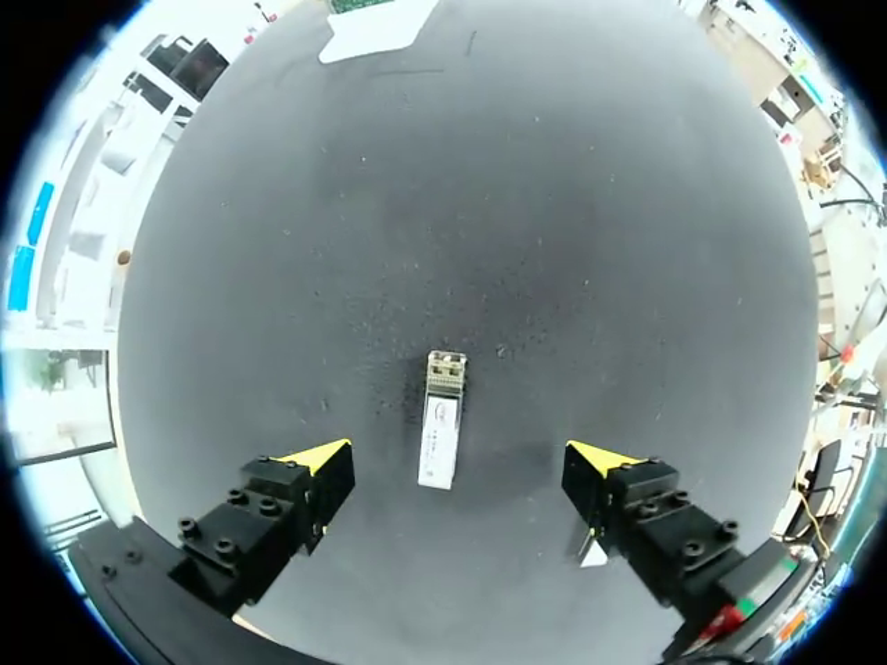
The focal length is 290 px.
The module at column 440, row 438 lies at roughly 10.7 centimeters from the camera.
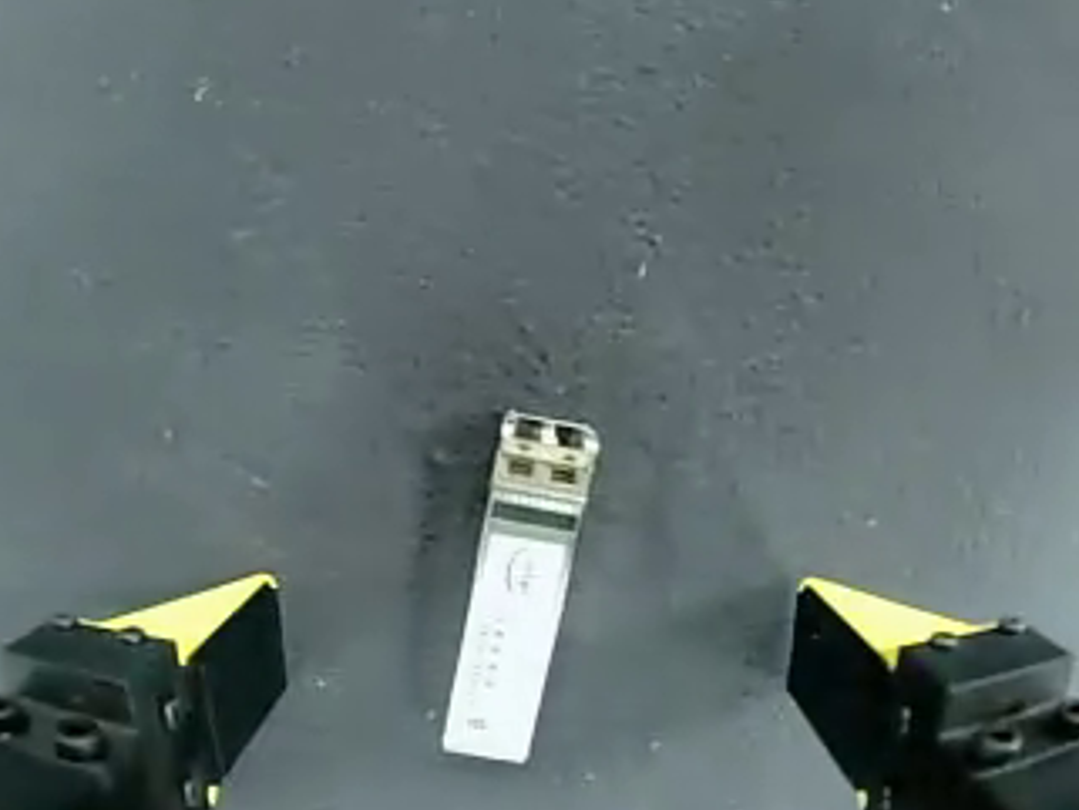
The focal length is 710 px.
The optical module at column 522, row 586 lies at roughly 9.8 centimeters from the camera.
